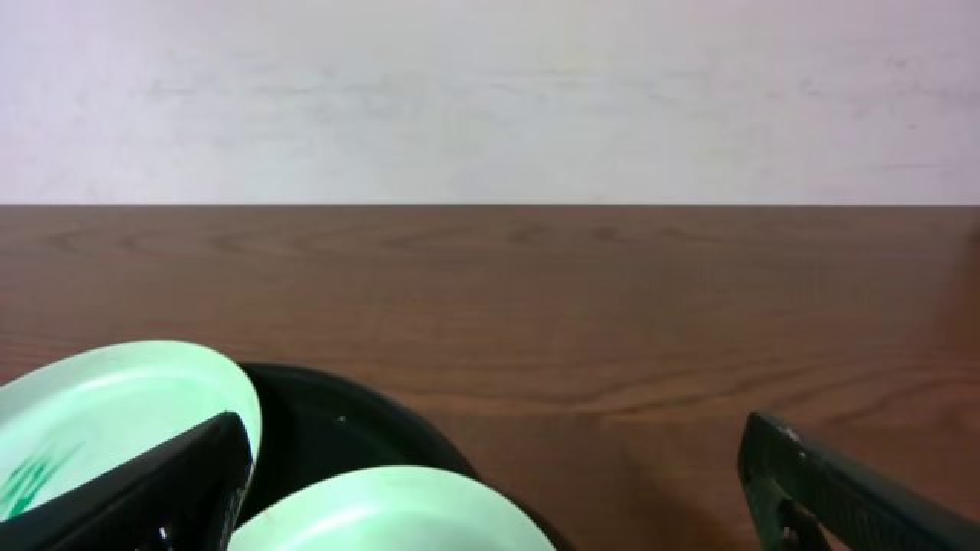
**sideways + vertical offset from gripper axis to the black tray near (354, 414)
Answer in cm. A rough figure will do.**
8 to the left and 14 down

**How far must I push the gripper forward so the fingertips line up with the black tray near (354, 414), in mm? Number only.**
179

